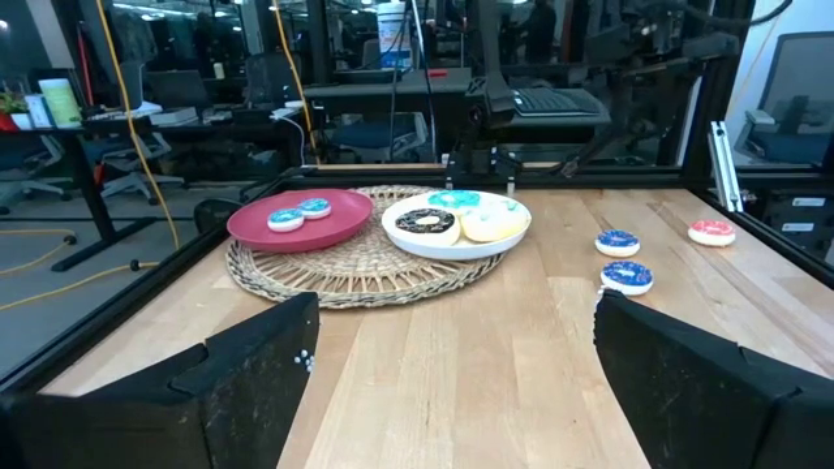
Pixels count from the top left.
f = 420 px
Query: Do we move right or left to line up with the white-iced donut near (491, 223)? Answer in JSON.
Result: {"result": "right"}
Query: How far ahead of the fingertips is the chocolate donut near (424, 223), measured along the gripper's pointing direction (millimeters)? Answer in JSON.
Result: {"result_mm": 406}
Query: For the chocolate donut near (424, 223), what's the left/right correction for the gripper (millimeters)? Answer in JSON. Count left as positive.
Result: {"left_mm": 8}
Query: How much approach distance remains between the fingertips and the white-iced donut near (491, 223) (millimeters)? Answer in JSON.
Result: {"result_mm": 385}
